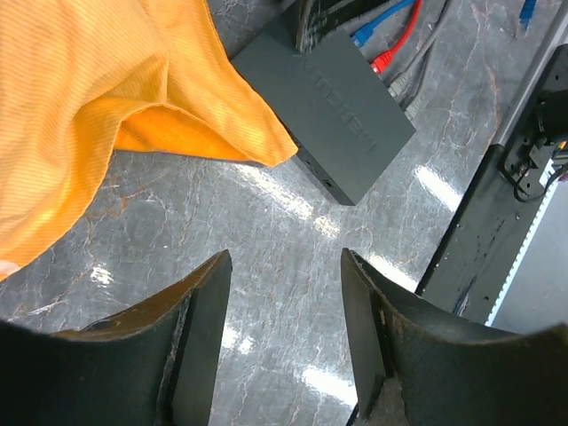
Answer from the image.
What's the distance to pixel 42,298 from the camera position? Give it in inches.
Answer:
9.5 inches
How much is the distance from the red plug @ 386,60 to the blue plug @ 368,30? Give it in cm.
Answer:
3.2 centimeters
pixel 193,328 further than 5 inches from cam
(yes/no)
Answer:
no
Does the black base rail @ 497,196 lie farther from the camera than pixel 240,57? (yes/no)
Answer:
yes
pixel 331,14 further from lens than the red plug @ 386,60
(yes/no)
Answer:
no
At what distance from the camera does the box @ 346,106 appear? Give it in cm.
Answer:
30.1 centimeters
